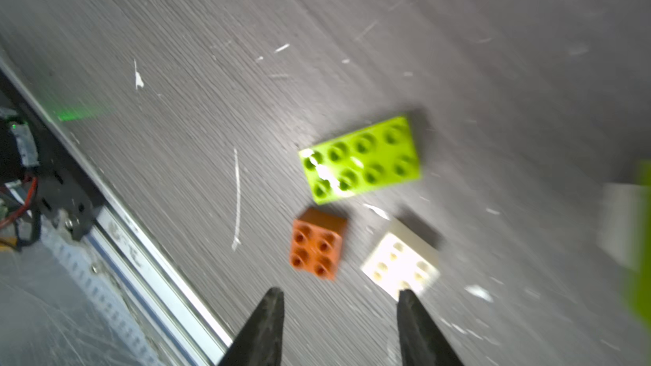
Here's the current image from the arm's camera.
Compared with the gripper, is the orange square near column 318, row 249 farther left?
yes
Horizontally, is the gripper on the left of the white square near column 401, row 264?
yes
